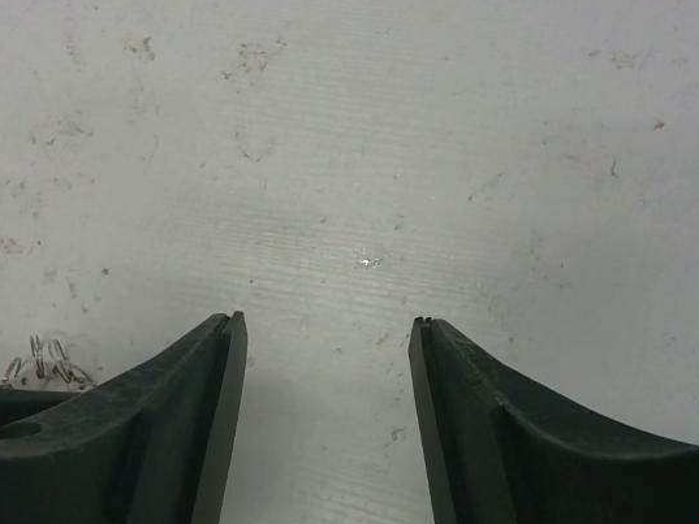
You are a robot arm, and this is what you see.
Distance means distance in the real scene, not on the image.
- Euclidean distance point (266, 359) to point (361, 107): 0.134 metres
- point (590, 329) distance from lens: 0.249 metres
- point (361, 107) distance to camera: 0.285 metres
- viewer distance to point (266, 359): 0.272 metres
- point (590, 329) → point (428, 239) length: 0.081 metres
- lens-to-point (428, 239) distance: 0.268 metres
